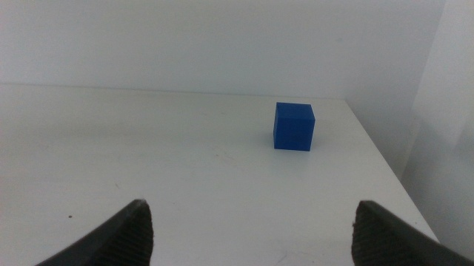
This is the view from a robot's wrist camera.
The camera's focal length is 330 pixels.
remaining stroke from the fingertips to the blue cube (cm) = 32.8
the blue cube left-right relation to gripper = right
